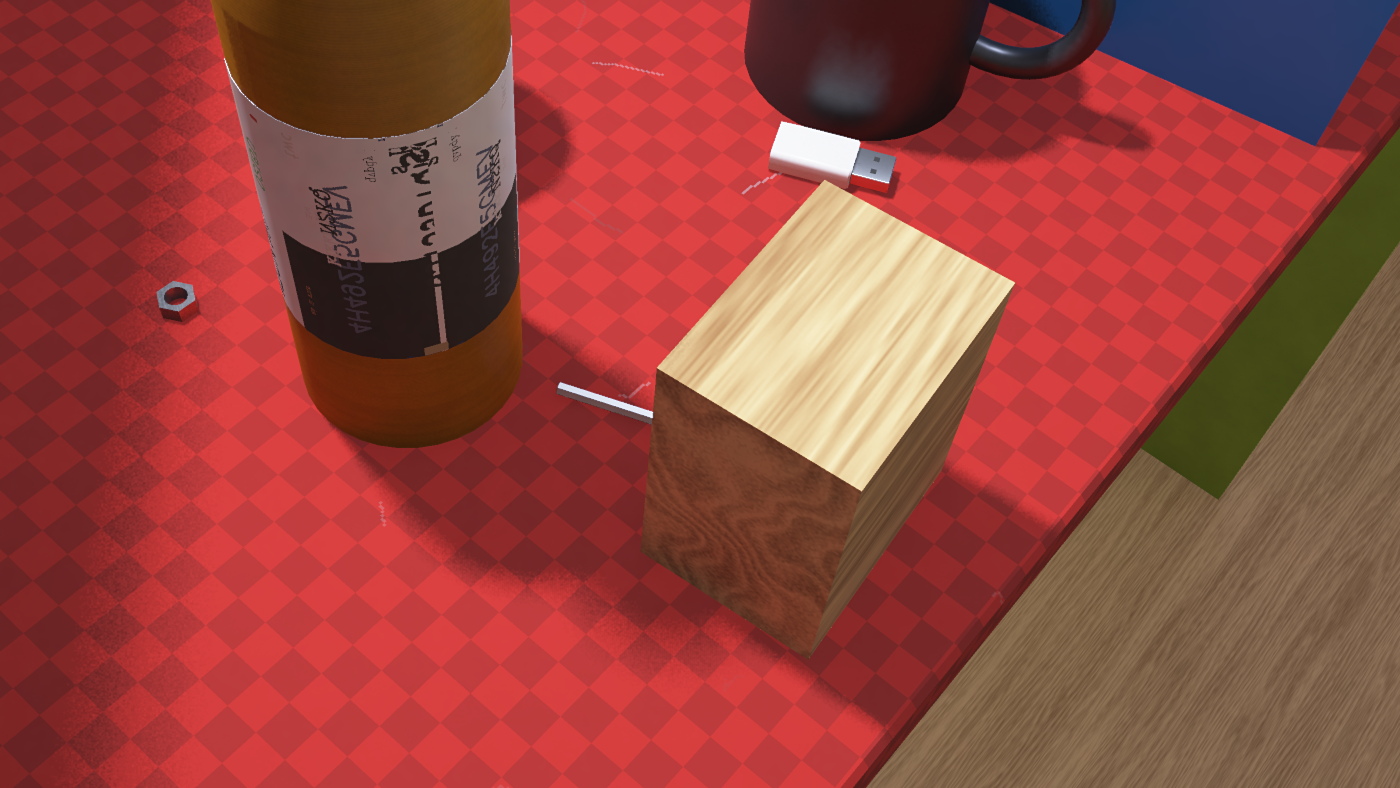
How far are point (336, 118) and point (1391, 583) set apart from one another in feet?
4.691

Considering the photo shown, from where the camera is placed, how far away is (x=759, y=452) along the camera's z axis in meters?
0.315

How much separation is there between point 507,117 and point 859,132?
171 mm

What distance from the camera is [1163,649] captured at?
1421mm

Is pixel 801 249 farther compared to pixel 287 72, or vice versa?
pixel 801 249

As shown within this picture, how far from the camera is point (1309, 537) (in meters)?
1.506

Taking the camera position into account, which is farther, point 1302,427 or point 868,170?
point 1302,427

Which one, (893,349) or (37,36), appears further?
(37,36)

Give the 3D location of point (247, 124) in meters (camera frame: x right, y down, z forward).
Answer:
(-0.095, -0.057, 0.314)

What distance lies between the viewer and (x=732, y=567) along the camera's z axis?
35.8 centimetres

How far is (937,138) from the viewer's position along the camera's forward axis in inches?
18.71

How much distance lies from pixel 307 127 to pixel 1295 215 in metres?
0.315

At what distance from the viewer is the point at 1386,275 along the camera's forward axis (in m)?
1.719

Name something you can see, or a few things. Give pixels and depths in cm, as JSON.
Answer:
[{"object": "nut", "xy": [174, 294], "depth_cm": 41.4}]

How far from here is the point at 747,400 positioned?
313mm

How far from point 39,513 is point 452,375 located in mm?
110

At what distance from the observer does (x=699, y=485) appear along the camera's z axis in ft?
1.115

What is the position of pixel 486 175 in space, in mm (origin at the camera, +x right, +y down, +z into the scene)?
(-47, -48, 328)
